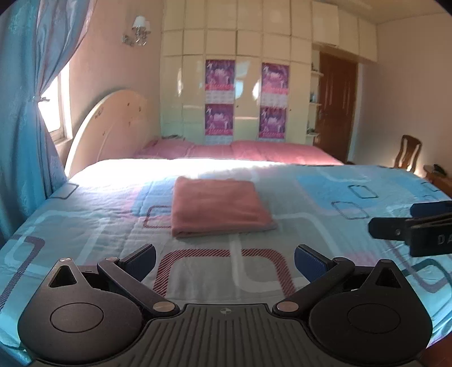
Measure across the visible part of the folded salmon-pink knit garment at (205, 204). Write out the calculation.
Real size ≈ 26.5 cm
Edge pixels: (171, 208), (261, 200)
Apparent size = √((261 - 171)² + (208 - 200)²) = 90 px
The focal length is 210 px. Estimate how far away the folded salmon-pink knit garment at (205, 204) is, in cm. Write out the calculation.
Depth = focal length · real size / apparent size = 210 · 26.5 / 90 = 61.8 cm
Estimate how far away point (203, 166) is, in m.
0.880
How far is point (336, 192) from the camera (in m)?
0.713
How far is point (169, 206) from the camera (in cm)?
59.3
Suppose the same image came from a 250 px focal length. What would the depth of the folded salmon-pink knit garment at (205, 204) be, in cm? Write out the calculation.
Depth = focal length · real size / apparent size = 250 · 26.5 / 90 = 73.6 cm
